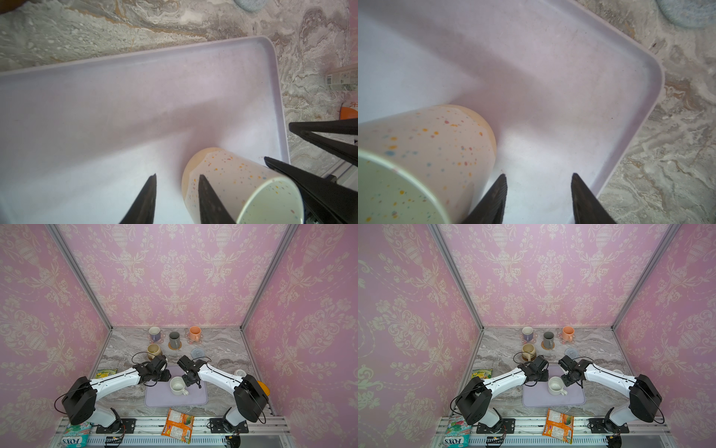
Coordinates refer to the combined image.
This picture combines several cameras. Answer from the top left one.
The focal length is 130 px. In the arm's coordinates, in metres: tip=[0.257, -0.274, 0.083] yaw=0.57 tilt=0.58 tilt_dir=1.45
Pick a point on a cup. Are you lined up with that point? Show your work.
Cup: pixel (232, 174)
Going straight down, the gripper lands at: (157, 151)
Offset right in the image ≈ 0.049 m
Offset up in the image ≈ -0.003 m
Image right, in the arm's axes = (cos(yaw), sin(yaw)) = (cos(0.57), sin(0.57)) = (0.842, 0.540)
Image up, in the arm's axes = (-sin(yaw), cos(yaw)) = (-0.540, 0.842)
Move = offset right × image right + offset up × image up = 0.049 × (0.842, 0.540) + (-0.003) × (-0.540, 0.842) = (0.043, 0.024) m
New position = tip + move = (0.257, -0.274) + (0.043, 0.024) = (0.300, -0.250) m
Length of the move = √(0.043² + 0.024²) = 0.049 m
Lined up (within 0.02 m)? 0.049 ≥ 0.02, so no
